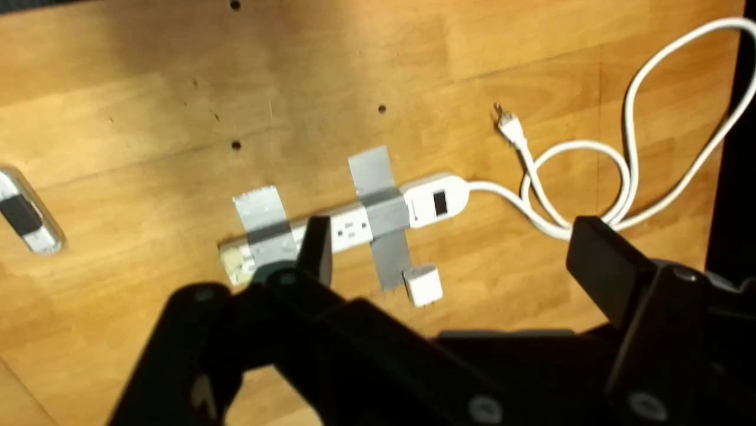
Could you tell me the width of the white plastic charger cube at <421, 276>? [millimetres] 44 millimetres
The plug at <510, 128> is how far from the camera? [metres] 0.494 metres
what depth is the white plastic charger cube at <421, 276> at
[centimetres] 53.7 centimetres
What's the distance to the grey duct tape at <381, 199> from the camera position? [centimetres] 48.7 centimetres
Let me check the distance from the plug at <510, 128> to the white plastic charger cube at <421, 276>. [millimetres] 204 millimetres
